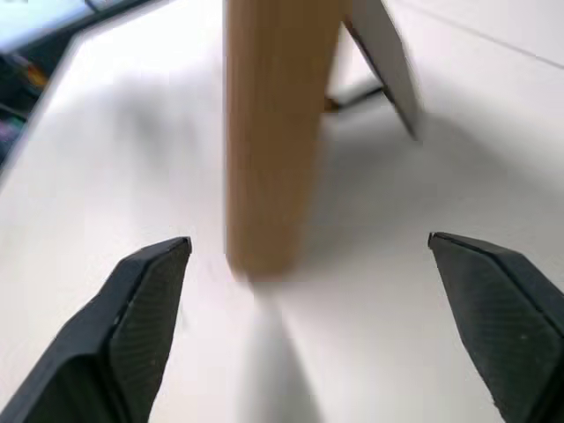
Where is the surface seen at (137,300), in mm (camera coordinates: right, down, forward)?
(-27, 17, 66)

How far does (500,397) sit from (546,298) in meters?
0.023

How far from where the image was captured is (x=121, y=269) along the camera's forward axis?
75 mm

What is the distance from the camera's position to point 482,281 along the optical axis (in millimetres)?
77

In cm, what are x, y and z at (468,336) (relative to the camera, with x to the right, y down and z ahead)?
(4.6, 3.0, 8.3)

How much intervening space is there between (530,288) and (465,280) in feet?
0.061

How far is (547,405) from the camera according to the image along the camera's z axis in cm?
6.5

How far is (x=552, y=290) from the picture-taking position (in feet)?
0.215

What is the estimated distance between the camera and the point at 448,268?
0.307ft

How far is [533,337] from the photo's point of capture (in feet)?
0.203

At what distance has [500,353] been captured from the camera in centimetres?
7.1

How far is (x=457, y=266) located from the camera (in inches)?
3.49

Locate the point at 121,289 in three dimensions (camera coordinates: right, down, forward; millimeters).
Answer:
(-30, 15, 67)

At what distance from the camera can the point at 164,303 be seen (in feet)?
0.258
